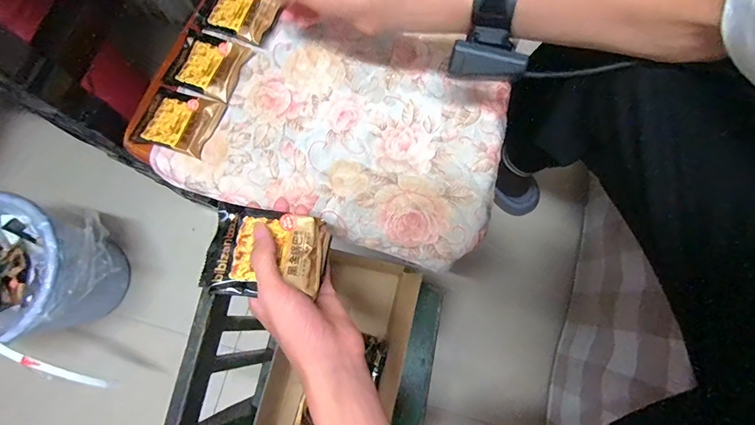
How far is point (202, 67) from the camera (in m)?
0.473
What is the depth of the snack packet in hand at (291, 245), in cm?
34.0
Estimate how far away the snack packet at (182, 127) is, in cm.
46.0
